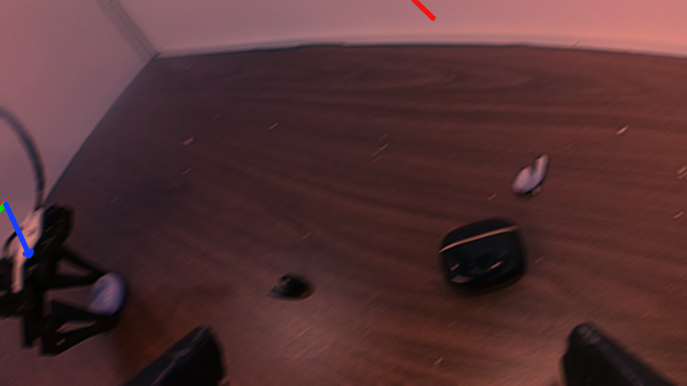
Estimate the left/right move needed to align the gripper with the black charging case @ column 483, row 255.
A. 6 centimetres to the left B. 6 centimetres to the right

B

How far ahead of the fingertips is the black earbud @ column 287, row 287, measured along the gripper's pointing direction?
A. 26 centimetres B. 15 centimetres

B

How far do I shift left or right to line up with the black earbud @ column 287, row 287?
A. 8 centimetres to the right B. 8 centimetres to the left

B

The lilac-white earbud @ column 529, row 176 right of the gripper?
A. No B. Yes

B

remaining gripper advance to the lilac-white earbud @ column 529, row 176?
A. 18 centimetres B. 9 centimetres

A

